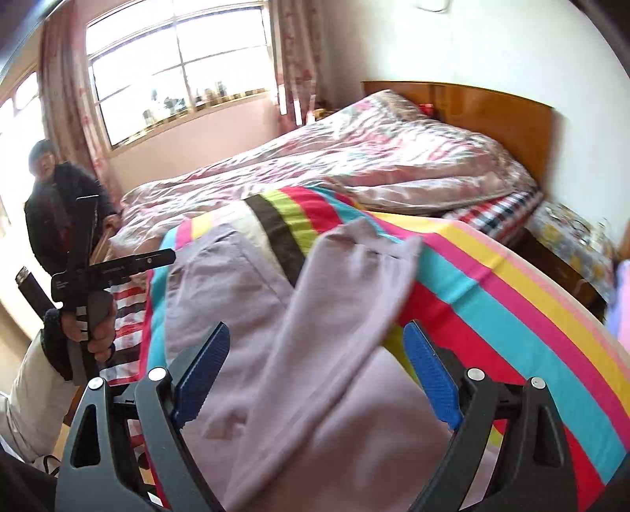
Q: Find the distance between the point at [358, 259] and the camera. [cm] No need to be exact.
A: Looks like 33 centimetres.
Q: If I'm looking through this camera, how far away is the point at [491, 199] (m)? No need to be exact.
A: Roughly 0.77 metres.
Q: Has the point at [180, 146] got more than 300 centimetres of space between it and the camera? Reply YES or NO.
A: NO
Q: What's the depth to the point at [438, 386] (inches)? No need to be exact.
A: The point at [438, 386] sits about 3 inches away.
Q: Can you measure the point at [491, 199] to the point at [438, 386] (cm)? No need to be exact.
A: I get 100 centimetres.
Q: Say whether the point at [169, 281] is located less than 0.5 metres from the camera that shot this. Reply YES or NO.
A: YES
